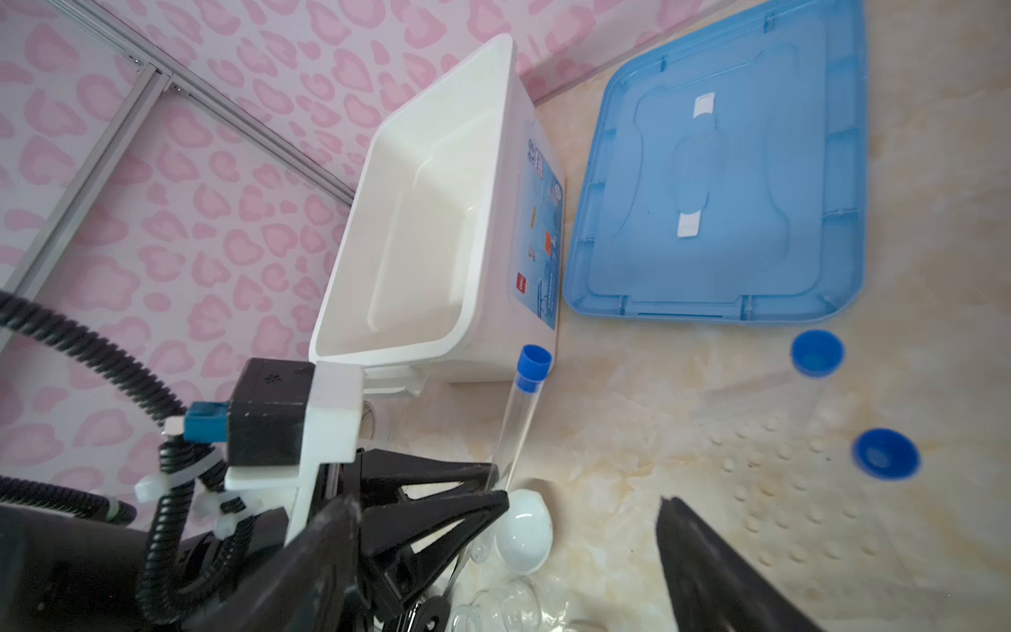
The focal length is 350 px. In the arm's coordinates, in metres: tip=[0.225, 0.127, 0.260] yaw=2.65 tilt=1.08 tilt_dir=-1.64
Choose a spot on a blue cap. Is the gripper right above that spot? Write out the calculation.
Blue cap: at (816, 349)
Where the gripper would land: (694, 510)
Offset right in the picture ≈ 0.087 m
Offset up in the picture ≈ 0.054 m
Picture right, in the arm's axes = (cos(yaw), sin(yaw)) = (cos(2.65), sin(2.65)) = (-0.882, 0.472)
Picture up, in the arm's axes = (-sin(yaw), cos(yaw)) = (-0.472, -0.882)
Move = offset right · picture right + offset up · picture up = 0.087 · (-0.882, 0.472) + 0.054 · (-0.472, -0.882) = (-0.102, -0.007) m
New position = tip + move = (0.225, 0.127) + (-0.102, -0.007) = (0.123, 0.120) m
Length of the move = √((-0.102)² + (-0.007)²) = 0.102 m
Lined up (within 0.02 m)? 0.102 ≥ 0.02, so no
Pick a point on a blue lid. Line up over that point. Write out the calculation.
Blue lid: at (721, 218)
Where the gripper would land: (694, 510)
Offset right in the picture ≈ 0.076 m
Offset up in the picture ≈ 0.230 m
Picture right, in the arm's axes = (cos(yaw), sin(yaw)) = (cos(2.65), sin(2.65)) = (-0.882, 0.472)
Picture up, in the arm's axes = (-sin(yaw), cos(yaw)) = (-0.472, -0.882)
Move = offset right · picture right + offset up · picture up = 0.076 · (-0.882, 0.472) + 0.230 · (-0.472, -0.882) = (-0.176, -0.167) m
New position = tip + move = (0.225, 0.127) + (-0.176, -0.167) = (0.049, -0.040) m
Length of the move = √((-0.176)² + (-0.167)²) = 0.243 m
Lined up before the move (within 0.02 m)? 0.243 ≥ 0.02, so no
